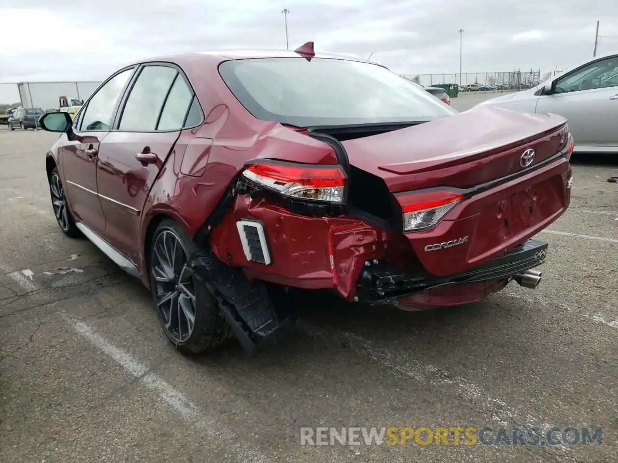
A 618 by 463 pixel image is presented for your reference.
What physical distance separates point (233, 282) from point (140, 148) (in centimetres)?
115

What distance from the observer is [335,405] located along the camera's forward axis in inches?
96.0

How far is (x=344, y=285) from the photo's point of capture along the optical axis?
2227mm

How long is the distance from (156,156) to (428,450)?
2047mm

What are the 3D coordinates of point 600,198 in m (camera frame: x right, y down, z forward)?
(3.40, -0.39, 6.02)

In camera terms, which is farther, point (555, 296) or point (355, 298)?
point (555, 296)

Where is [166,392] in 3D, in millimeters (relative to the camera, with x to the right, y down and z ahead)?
(-712, 809, 2588)

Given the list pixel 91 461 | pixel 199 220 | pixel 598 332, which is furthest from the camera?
pixel 598 332

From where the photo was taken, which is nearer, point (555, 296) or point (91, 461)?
point (91, 461)

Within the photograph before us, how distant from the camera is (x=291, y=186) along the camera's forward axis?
2.14m

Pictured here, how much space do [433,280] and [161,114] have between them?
6.21 ft

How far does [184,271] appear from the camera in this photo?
2738mm

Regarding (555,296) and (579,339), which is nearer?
(579,339)

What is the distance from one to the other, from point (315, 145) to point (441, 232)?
638 millimetres

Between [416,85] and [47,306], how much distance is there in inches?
119

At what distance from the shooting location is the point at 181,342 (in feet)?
9.36

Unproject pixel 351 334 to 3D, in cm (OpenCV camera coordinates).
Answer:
(25, 61, 308)

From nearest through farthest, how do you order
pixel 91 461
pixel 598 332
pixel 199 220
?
1. pixel 91 461
2. pixel 199 220
3. pixel 598 332

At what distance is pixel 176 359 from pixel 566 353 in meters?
2.14

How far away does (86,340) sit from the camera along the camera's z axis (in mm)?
3143

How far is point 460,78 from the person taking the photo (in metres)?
53.1

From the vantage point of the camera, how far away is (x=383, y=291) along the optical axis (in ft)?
7.41

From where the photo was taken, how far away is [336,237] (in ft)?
7.18
